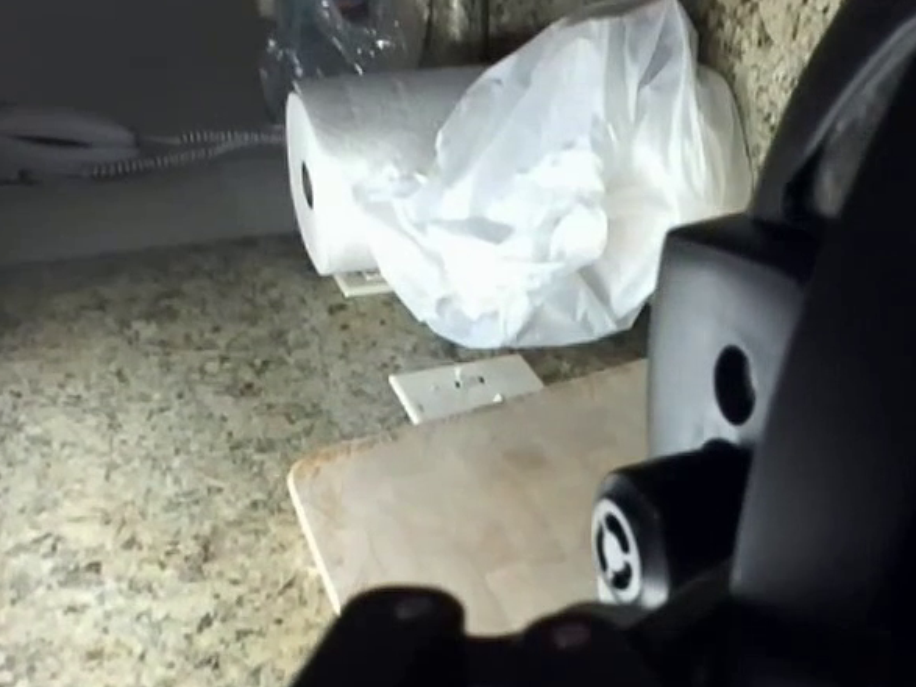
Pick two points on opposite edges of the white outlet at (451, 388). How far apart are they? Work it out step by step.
Real size ≈ 10.8 cm
Endpoints: (399, 399), (532, 373)
Size in the image = sqrt((532 - 399)^2 + (399 - 373)^2) = 136 px
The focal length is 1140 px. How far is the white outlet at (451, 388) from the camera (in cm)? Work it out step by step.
Depth = focal length * real size / size in the image = 1140 * 10.8 / 136 = 90.5 cm
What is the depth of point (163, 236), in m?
1.122
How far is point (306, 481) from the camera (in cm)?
73.5
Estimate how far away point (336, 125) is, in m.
0.943
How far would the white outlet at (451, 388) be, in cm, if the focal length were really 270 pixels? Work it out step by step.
Depth = focal length * real size / size in the image = 270 * 10.8 / 136 = 21.4 cm
